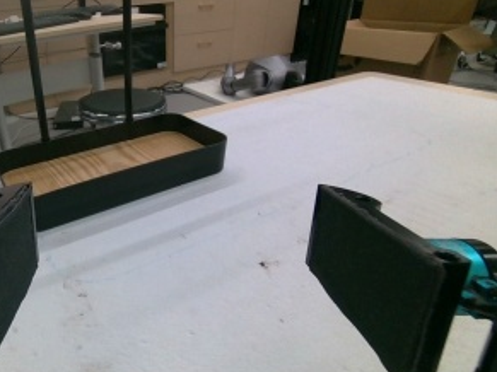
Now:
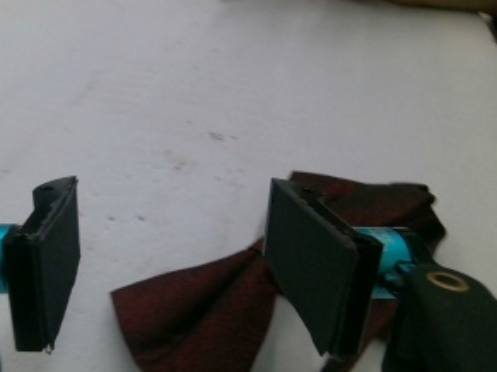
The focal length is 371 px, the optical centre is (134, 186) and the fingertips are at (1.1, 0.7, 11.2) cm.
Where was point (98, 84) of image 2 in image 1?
[394, 201]
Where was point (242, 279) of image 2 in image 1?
out of view
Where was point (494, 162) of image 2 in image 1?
out of view
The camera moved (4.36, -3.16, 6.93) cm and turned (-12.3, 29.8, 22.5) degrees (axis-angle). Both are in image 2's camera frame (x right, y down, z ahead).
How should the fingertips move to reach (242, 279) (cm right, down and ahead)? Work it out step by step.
In image 1: out of view, so can't triangulate
Estimated depth: about 12.8 cm
Right of the camera = (x - centre x) * depth / focal length = (242 - 134) * 12.8 / 371 = 3.7 cm
Down from the camera = (y - centre y) * depth / focal length = (279 - 186) * 12.8 / 371 = 3.2 cm
Offset = (right, down, depth) - fingertips = (3.7, 3.2, 12.8) - (1.1, 0.7, 11.2) = (2.6, 2.5, 1.6) cm
Between the fingers? no
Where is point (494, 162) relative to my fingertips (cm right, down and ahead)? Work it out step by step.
In image 1: out of view, so can't triangulate
Estimated depth: about 18.7 cm
Right of the camera: about 18.3 cm
Down from the camera: about -1.2 cm
Offset = (right, down, depth) - fingertips = (18.3, -1.2, 18.7) - (1.1, 0.7, 11.2) = (17.2, -1.9, 7.5) cm
Between the fingers? no
